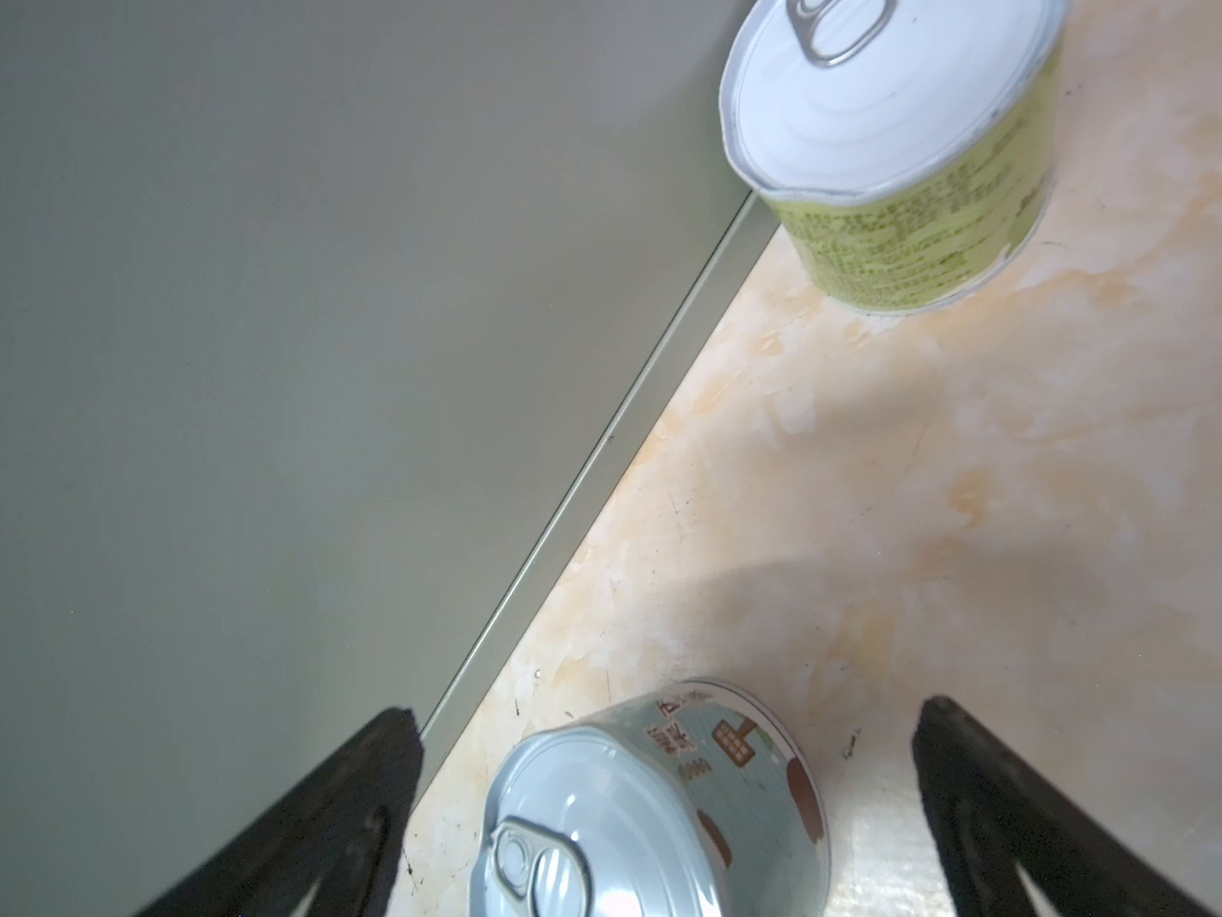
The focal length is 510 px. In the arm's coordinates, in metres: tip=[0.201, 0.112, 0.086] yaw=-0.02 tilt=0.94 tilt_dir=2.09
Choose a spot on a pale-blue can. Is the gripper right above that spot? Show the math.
Pale-blue can: at (650, 811)
Where the gripper would land: (805, 677)
Gap right in the image ≈ -0.015 m
Gap up in the image ≈ -0.020 m
Image right, in the arm's axes = (cos(yaw), sin(yaw)) = (cos(-0.02), sin(-0.02)) = (1.000, -0.020)
Image up, in the arm's axes = (-sin(yaw), cos(yaw)) = (0.020, 1.000)
Move = gap right × image right + gap up × image up = -0.015 × (1.000, -0.020) + (-0.020) × (0.020, 1.000) = (-0.015, -0.020) m
Target = tip + move = (0.201, 0.112) + (-0.015, -0.020) = (0.186, 0.092) m
Length of the move = √((-0.015)² + (-0.020)²) = 0.025 m
Lined up (within 0.02 m)? 0.025 ≥ 0.02, so no
